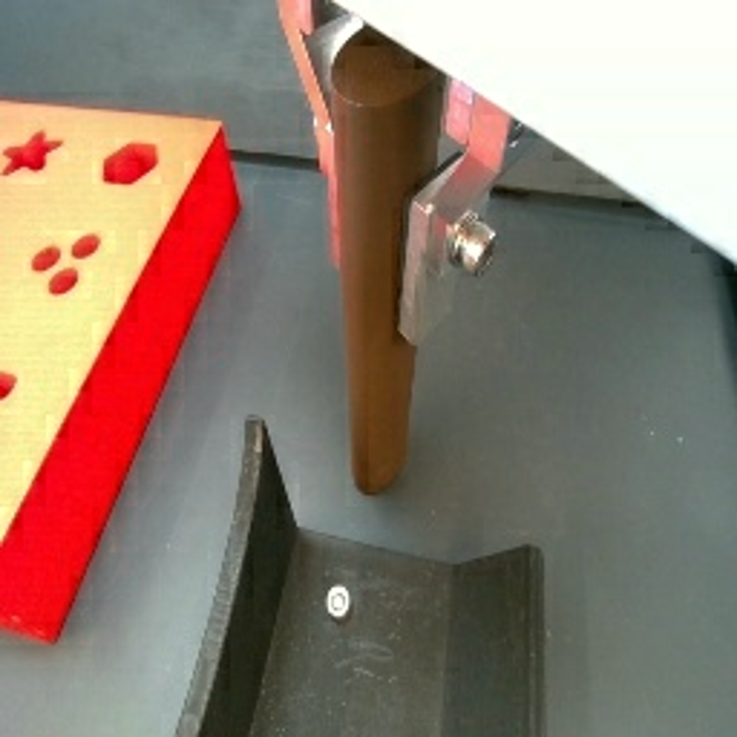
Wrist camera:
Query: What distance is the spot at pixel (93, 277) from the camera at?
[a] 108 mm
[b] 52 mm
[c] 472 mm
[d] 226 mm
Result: [d]
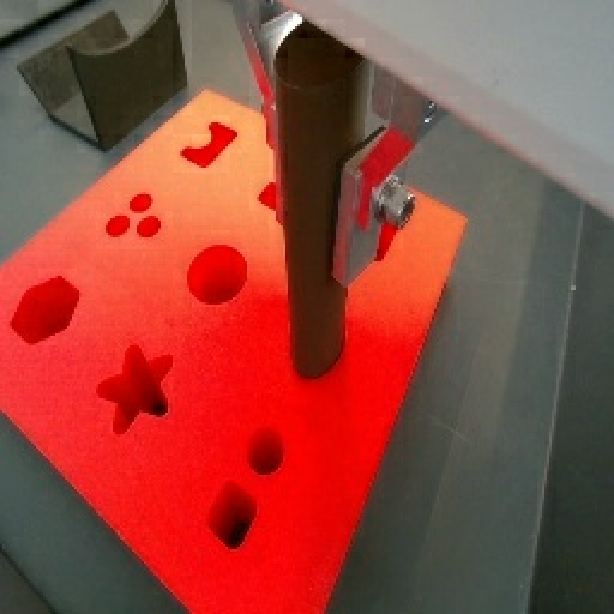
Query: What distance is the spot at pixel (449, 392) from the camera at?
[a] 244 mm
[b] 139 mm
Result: [a]
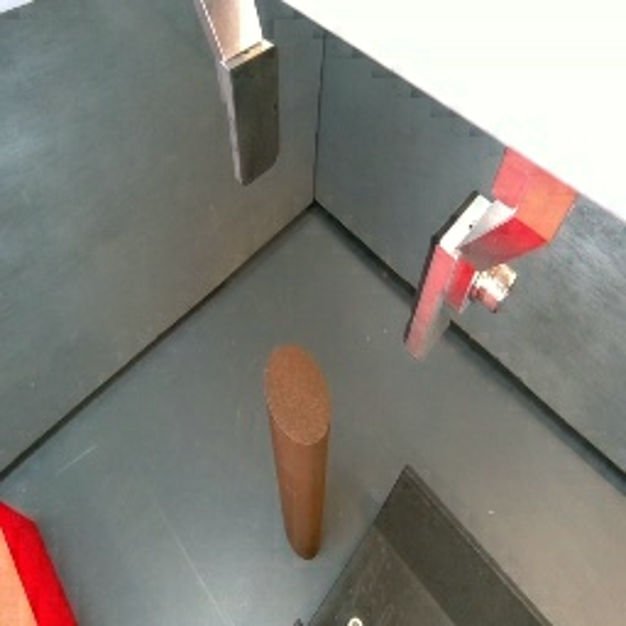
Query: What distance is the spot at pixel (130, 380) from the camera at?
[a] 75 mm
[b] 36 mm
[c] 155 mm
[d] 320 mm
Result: [d]
